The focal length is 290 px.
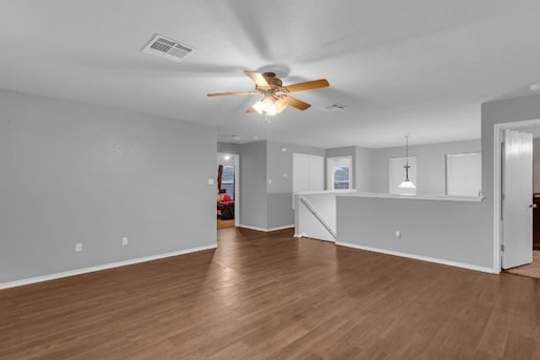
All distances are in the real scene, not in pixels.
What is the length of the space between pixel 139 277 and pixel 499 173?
508 centimetres

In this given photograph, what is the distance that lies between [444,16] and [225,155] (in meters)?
6.61

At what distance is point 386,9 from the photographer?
1.93 meters

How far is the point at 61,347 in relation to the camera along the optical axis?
219 cm

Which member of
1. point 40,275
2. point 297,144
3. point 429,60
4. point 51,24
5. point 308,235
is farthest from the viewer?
point 297,144

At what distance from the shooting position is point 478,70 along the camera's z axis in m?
2.97

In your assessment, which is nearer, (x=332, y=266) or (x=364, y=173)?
(x=332, y=266)

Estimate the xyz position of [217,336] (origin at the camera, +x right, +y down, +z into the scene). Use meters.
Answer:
(-0.43, 1.28, 2.34)

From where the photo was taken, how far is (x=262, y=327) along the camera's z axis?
2.46m

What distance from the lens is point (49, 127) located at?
3840 mm

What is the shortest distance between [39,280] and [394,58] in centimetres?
484

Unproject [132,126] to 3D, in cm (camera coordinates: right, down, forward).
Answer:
(-213, -83, 454)

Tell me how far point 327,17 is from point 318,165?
288 inches

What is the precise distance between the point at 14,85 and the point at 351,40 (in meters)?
3.77

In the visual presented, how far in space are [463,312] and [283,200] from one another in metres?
5.33

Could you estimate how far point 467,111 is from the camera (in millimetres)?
4663

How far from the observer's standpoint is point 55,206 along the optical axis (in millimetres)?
3838

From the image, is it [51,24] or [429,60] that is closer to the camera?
[51,24]

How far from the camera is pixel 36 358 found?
2.06 meters

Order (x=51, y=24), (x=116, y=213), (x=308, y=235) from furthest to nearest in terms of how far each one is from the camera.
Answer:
1. (x=308, y=235)
2. (x=116, y=213)
3. (x=51, y=24)

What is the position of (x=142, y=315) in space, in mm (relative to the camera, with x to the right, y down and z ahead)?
(-1215, 1289, 2735)

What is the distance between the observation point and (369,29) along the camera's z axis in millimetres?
2188

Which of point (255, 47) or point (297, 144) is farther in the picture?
point (297, 144)
